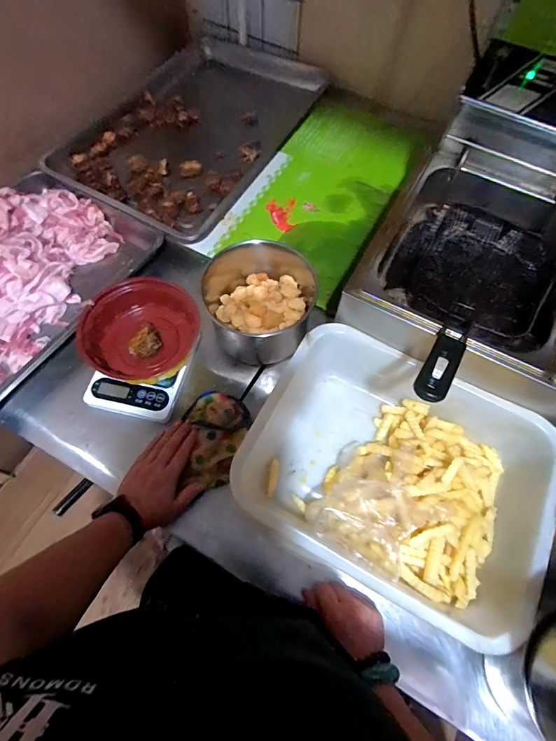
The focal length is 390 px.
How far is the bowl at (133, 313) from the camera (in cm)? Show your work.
Opposite edges: (76, 330), (199, 330)
True size ≈ 19.6 cm
Size in pixels = 199 - 76 = 123 px
Depth = focal length * true size / size in pixels = 390 * 19.6 / 123 = 62.1 cm
